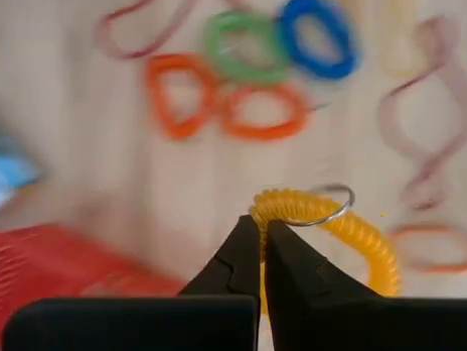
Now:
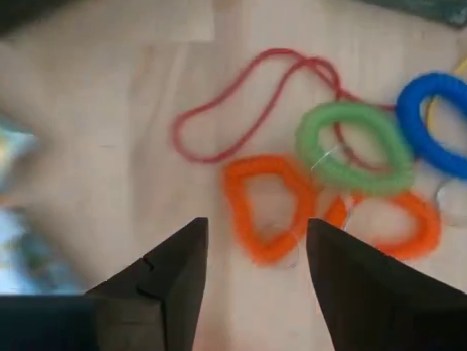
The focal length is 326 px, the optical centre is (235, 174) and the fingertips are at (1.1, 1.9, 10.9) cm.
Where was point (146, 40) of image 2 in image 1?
out of view
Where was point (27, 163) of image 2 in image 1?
out of view
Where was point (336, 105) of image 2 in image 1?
[235, 13]
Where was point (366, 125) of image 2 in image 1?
[257, 31]
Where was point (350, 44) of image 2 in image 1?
out of view
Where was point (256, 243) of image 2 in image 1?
[169, 123]
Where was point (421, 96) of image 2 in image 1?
[296, 10]
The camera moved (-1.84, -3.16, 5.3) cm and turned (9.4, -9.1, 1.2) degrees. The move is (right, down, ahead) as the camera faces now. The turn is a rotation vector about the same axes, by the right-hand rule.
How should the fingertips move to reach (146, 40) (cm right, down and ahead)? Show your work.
In image 1: out of view, so can't triangulate
Estimated depth ≈ 17.0 cm
Right of the camera = (x − centre x) × depth / focal length = (146 − 235) × 17.0 / 326 = -4.6 cm
Down from the camera = (y − centre y) × depth / focal length = (40 − 174) × 17.0 / 326 = -7.0 cm
Offset = (right, down, depth) − fingertips = (-4.6, -7.0, 17.0) − (1.1, 1.9, 10.9) = (-5.7, -8.9, 6.1) cm
Between the fingers? no
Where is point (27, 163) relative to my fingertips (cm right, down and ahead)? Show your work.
In image 1: out of view, so can't triangulate
Estimated depth ≈ 17.7 cm
Right of the camera = (x − centre x) × depth / focal length = (27 − 235) × 17.7 / 326 = -11.3 cm
Down from the camera = (y − centre y) × depth / focal length = (163 − 174) × 17.7 / 326 = -0.6 cm
Offset = (right, down, depth) − fingertips = (-11.3, -0.6, 17.7) − (1.1, 1.9, 10.9) = (-12.4, -2.5, 6.8) cm
Between the fingers? no
